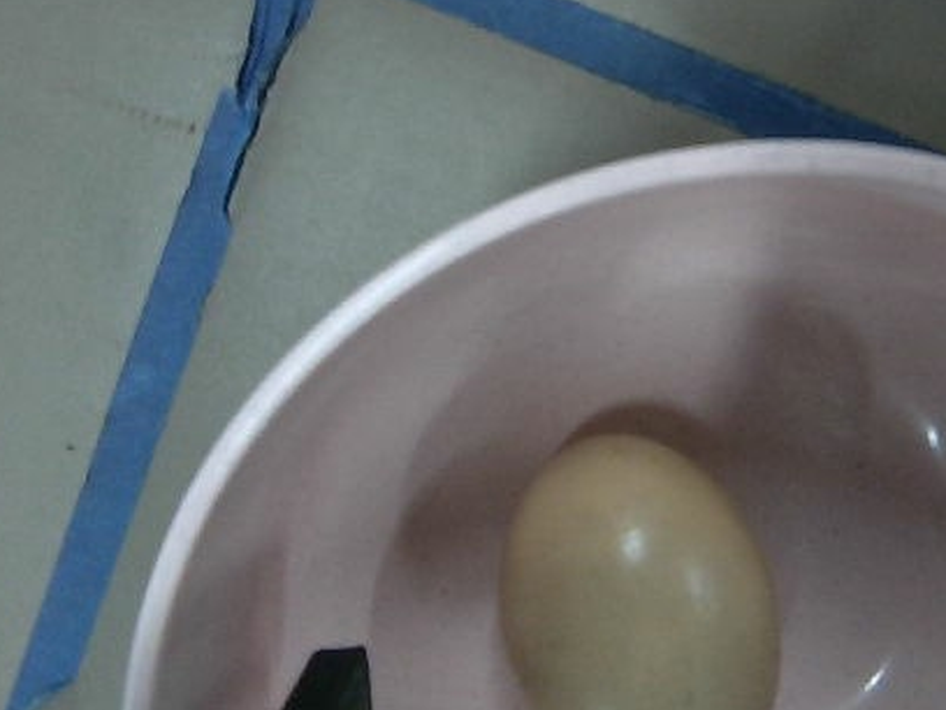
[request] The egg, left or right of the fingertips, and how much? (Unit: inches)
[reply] 0.3 left
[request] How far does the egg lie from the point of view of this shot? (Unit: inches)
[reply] 6.2
